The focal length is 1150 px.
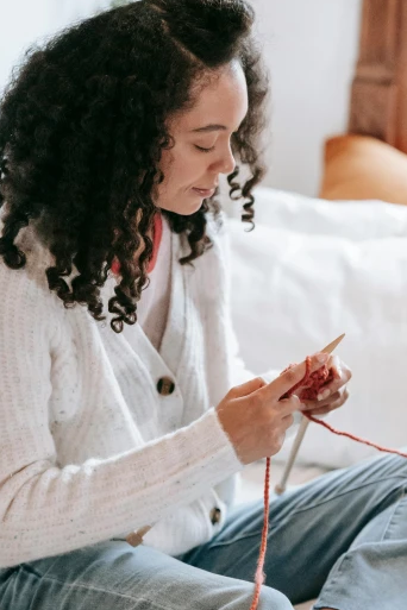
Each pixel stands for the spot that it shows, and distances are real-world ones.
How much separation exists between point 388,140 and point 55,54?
124 centimetres

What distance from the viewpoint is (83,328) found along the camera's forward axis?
130cm

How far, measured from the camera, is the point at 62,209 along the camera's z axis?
122 centimetres

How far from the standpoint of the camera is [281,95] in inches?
97.3

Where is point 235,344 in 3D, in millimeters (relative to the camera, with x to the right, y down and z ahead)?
(44, 54, 1593)

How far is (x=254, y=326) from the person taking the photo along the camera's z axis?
1.81 meters

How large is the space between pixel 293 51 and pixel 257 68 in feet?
3.51

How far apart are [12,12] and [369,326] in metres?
0.73

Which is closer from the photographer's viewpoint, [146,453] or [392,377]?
[146,453]

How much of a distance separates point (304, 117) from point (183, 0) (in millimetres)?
1225

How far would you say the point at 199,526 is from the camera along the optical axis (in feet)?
4.74

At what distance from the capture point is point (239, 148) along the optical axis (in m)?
1.47

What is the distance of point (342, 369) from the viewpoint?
1.37 meters

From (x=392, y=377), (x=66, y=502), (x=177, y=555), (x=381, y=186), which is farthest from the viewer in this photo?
(x=381, y=186)

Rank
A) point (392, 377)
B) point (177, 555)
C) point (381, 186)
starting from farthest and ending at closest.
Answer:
point (381, 186)
point (392, 377)
point (177, 555)

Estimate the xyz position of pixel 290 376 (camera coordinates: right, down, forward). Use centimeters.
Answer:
(9, 8, 122)

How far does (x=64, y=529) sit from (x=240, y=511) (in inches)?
14.9

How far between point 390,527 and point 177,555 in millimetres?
270

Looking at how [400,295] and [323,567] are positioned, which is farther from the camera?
[400,295]

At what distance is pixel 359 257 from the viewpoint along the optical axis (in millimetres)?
1822

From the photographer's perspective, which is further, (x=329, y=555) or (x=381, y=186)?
(x=381, y=186)

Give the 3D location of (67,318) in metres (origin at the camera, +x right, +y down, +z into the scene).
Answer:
(-0.15, 0.01, 1.29)

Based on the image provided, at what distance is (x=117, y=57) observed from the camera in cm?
122
